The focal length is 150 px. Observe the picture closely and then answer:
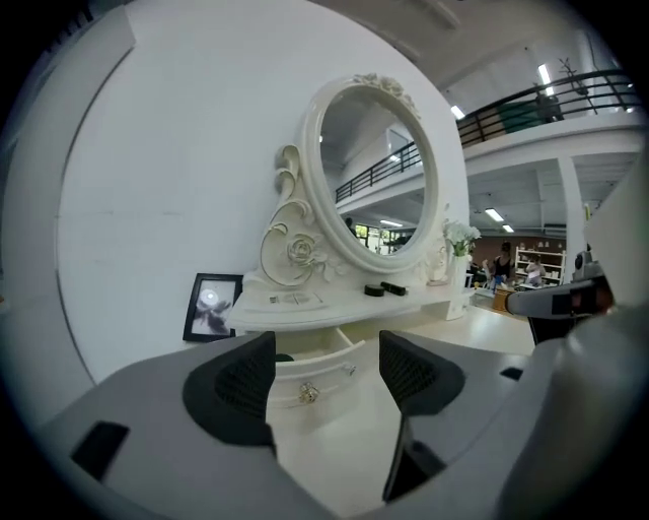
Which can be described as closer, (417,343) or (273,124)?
(417,343)

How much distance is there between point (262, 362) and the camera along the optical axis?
73 millimetres

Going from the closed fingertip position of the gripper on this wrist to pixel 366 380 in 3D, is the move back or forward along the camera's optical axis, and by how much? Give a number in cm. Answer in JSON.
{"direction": "forward", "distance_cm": 8.8}

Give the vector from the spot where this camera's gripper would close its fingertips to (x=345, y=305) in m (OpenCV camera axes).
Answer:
(0.026, 0.038, 0.175)

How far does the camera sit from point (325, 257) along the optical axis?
34.9cm

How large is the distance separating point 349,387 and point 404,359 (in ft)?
0.585

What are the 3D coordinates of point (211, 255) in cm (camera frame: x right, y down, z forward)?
(-26.4, -0.5, 30.0)

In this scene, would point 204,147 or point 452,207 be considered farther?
point 452,207

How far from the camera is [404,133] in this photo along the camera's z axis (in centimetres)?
45.6

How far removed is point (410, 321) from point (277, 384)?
16.24 inches

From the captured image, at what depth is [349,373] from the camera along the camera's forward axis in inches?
6.75

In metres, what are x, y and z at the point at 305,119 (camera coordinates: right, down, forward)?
(-0.050, -0.322, 0.283)

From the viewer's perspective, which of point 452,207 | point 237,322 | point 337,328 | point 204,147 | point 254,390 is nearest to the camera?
point 254,390

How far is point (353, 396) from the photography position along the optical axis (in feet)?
0.546

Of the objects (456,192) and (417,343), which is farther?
(456,192)

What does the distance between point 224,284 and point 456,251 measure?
0.804 metres

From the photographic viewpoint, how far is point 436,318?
42.0cm

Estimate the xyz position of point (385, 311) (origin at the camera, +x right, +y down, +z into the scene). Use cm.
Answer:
(11.3, 10.3, 27.6)

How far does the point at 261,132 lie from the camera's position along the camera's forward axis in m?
0.301

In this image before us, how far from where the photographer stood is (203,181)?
0.277 m

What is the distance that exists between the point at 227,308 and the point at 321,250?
238 millimetres

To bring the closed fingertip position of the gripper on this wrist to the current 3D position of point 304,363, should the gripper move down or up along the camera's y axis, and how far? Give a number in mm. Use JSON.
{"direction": "down", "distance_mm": 59}

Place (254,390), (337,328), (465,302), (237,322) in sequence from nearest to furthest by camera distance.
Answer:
(254,390)
(237,322)
(337,328)
(465,302)

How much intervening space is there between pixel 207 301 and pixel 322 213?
0.311m

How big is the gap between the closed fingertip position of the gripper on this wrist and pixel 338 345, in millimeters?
135

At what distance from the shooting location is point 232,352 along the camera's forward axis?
5.8cm

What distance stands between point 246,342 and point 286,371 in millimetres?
97
